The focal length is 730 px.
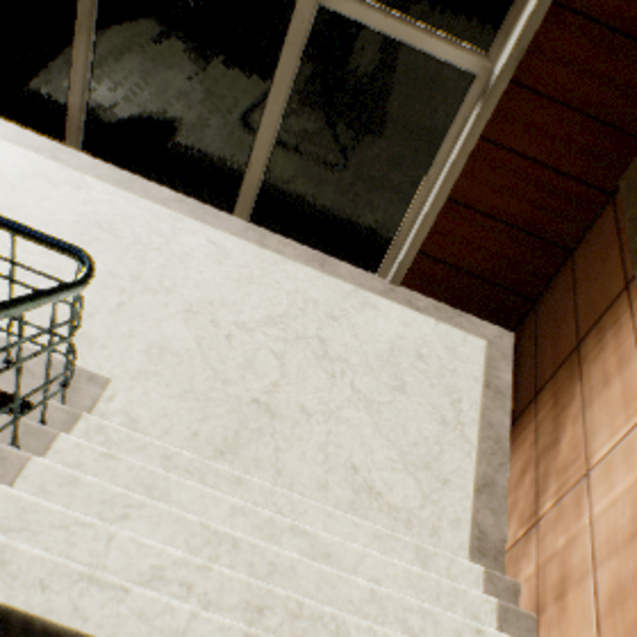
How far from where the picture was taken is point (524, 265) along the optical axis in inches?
207

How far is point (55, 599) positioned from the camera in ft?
7.85

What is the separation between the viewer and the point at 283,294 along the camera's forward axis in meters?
5.13

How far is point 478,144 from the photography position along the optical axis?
4.77 metres

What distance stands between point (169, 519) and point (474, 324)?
10.5ft

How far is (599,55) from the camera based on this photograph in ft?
14.0

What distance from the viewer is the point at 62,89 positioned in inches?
214

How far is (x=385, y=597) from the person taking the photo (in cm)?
315

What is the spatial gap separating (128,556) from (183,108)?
11.5ft

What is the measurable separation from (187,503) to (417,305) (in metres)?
2.72

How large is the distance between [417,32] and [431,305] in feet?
6.50

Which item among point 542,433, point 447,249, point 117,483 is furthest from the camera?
point 447,249

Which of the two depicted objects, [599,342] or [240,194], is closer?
[599,342]

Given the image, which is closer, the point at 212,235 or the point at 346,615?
the point at 346,615

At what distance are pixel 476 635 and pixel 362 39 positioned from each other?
3.56m

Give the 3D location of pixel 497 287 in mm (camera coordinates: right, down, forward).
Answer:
(1350, -226, 5438)

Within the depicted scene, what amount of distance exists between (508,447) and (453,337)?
975 millimetres

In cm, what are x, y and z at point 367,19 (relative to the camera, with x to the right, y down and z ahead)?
(31, -187, 459)

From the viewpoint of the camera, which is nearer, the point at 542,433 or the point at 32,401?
the point at 32,401

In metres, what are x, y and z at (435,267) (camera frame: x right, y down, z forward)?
(0.89, -0.38, 5.45)

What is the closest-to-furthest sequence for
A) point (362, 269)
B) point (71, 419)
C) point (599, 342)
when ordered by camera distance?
point (71, 419) → point (599, 342) → point (362, 269)

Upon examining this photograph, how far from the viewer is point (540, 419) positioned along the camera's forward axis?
446 cm

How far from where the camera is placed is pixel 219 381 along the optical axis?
14.4ft
